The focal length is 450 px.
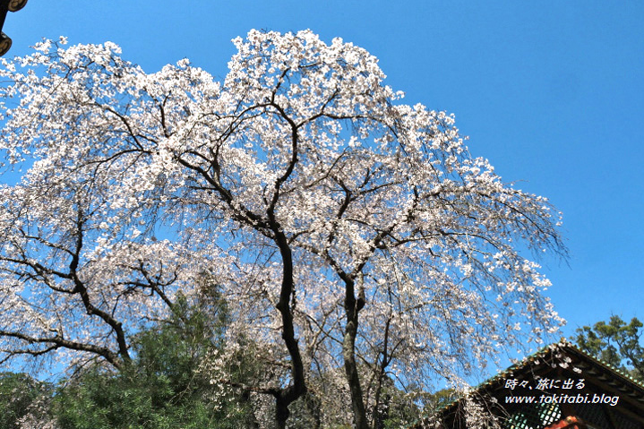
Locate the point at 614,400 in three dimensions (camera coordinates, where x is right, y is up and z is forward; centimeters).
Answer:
(484, -308, 751)

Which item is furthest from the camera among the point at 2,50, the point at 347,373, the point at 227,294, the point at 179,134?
the point at 227,294

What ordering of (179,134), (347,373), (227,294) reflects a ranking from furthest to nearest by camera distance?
1. (227,294)
2. (347,373)
3. (179,134)

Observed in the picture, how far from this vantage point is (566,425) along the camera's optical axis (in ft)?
23.0

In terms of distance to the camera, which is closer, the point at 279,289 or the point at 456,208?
the point at 456,208

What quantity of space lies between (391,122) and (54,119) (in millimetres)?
5875

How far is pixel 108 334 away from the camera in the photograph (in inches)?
490

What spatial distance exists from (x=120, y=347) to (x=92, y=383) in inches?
90.9

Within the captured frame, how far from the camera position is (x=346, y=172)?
9.23m

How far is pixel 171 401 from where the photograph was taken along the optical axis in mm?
8663

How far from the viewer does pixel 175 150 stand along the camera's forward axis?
265 inches

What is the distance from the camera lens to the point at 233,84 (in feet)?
23.5

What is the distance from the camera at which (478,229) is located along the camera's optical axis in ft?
25.0

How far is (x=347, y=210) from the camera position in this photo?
9741mm

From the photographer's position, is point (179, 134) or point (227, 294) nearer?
point (179, 134)

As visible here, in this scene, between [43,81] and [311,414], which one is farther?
[311,414]

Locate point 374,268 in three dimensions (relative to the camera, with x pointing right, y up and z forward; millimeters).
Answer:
(892, -905, 7672)

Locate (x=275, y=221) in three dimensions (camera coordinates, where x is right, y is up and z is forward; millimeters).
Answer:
(-768, -117, 7509)

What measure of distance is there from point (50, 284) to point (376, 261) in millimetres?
7884

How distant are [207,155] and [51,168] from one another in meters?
2.76

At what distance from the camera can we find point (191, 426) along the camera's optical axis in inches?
310

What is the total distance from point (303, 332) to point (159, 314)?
15.6 ft

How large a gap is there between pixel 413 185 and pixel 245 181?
11.4 feet
